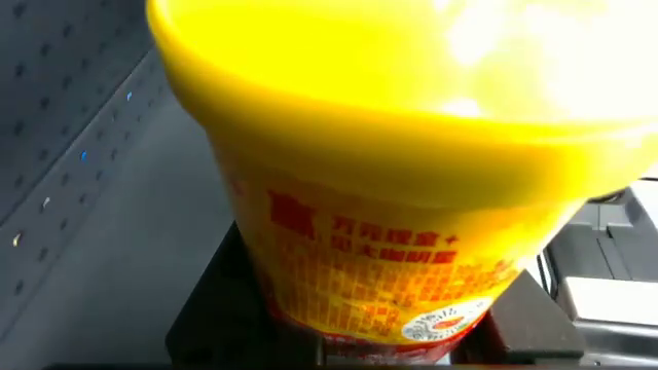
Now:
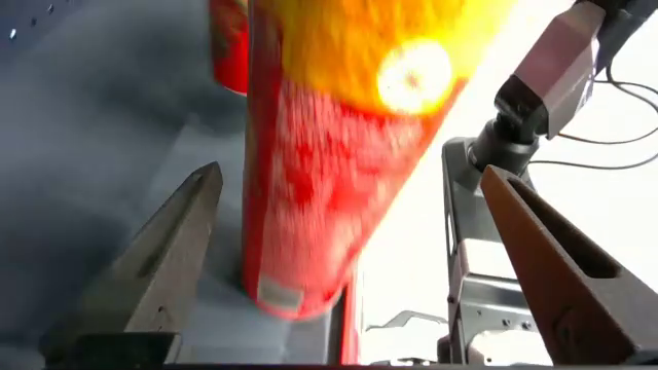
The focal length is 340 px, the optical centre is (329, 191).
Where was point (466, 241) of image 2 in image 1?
[571, 283]
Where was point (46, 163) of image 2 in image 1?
[161, 280]
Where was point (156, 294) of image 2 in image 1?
on the gripper
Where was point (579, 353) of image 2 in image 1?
on the gripper
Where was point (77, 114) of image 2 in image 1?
[178, 221]
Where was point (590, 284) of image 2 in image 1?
on the gripper
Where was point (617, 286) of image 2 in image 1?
on the gripper
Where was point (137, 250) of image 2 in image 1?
on the gripper
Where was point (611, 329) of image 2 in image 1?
on the gripper
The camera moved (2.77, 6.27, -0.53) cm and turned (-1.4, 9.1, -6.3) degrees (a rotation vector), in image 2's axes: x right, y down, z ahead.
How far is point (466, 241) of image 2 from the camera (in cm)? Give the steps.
Same point in image 1: (571, 283)
Lens distortion: small
Without the rotation = (571, 283) rotated by (1.4, -9.1, 6.3) degrees = (487, 287)
Shift in y = 287 − 241 = 46 px
Pixels from centre = 287 − 191 = 96 px
Depth = (focal length × move down − pixels from centre × move ahead) ÷ shift = (340 × 6.27 − 96 × (-0.53)) ÷ 46 = (2131.8 − (-50.88)) ÷ 46 = 2182.68 ÷ 46 = 47.4 cm
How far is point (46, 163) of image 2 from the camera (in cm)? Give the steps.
Same point in image 1: (161, 280)
Lens distortion: small
Without the rotation = (161, 280) rotated by (1.4, -9.1, 6.3) degrees = (79, 256)
Shift in y = 256 − 163 = 93 px
Pixels from centre = 256 − 191 = 65 px
Depth = (focal length × move down − pixels from centre × move ahead) ÷ shift = (340 × 6.27 − 65 × (-0.53)) ÷ 93 = (2131.8 − (-34.45)) ÷ 93 = 2166.25 ÷ 93 = 23.3 cm
